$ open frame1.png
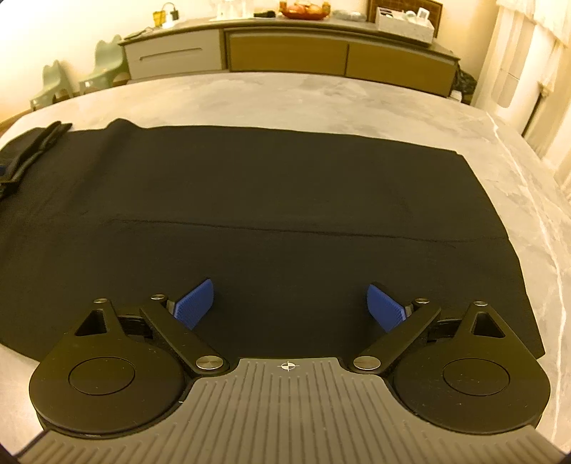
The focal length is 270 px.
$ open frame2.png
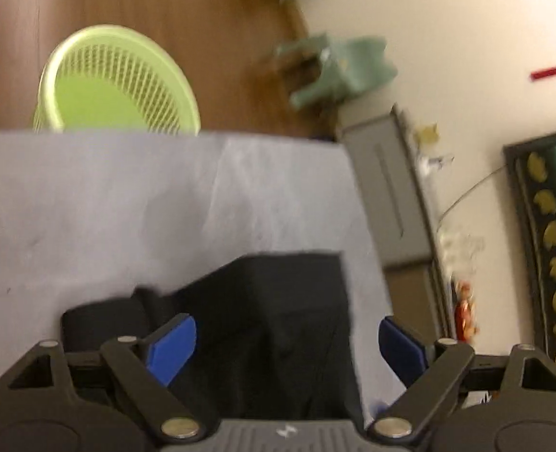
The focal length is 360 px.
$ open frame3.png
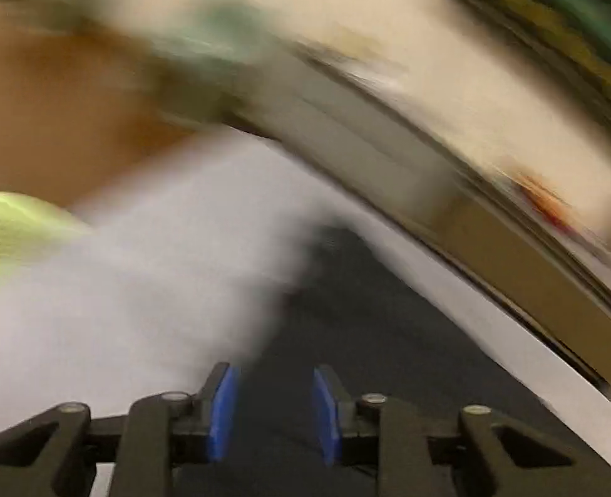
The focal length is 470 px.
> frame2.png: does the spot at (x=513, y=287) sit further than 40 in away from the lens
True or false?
true
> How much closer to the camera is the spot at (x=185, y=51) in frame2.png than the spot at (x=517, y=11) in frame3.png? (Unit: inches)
9.7
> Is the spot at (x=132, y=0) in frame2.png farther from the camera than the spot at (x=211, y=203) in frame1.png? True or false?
true
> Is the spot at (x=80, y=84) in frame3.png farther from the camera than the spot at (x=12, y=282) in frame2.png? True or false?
true
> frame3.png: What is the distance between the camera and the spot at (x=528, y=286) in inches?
55.7
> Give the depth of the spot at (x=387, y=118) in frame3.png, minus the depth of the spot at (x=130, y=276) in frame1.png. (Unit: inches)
48.2
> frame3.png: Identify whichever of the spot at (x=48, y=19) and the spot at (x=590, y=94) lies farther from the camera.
spot at (x=48, y=19)
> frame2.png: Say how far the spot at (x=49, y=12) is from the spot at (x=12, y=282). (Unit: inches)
34.7
